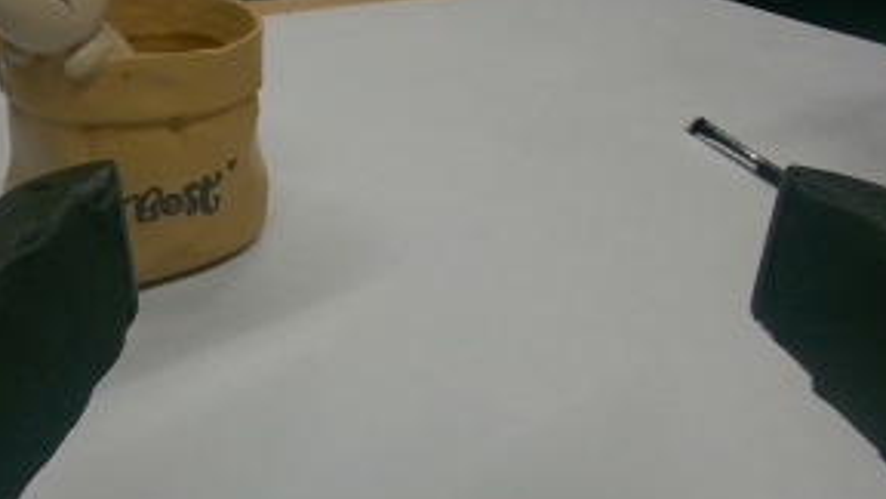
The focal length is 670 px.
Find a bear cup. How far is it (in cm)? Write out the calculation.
Location: (136, 124)
Edge pixels: (11, 133), (259, 49)
Span in the image = sqrt((259 - 11)**2 + (133 - 49)**2) = 262 px
True span ~ 7.4 cm
Depth = focal length * true span / span in the image = 670 * 7.4 / 262 = 18.9 cm
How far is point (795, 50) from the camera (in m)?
0.514
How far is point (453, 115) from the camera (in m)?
0.350
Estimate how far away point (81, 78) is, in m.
0.171
